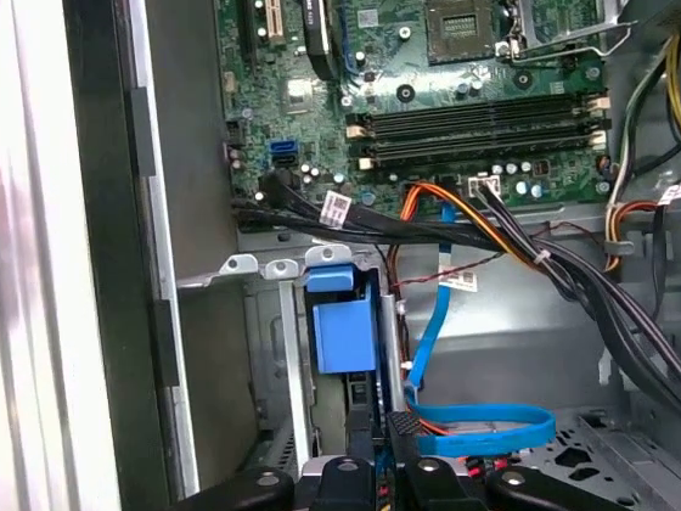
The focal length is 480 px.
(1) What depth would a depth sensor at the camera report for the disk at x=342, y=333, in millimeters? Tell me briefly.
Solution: Around 180 mm.
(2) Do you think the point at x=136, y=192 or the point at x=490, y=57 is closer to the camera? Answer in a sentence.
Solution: It looks like the point at x=136, y=192 is nearer.
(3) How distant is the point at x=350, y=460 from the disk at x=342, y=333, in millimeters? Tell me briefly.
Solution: Roughly 66 mm.
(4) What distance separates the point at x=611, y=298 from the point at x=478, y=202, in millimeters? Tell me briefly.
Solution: About 89 mm apart.
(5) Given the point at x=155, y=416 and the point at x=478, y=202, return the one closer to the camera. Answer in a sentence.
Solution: The point at x=155, y=416 is nearer the lens.
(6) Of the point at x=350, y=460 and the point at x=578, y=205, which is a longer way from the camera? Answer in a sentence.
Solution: That's the point at x=578, y=205.
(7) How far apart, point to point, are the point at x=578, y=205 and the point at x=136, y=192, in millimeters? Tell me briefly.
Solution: Roughly 268 mm.
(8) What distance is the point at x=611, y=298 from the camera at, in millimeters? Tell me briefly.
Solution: 233 mm, roughly.
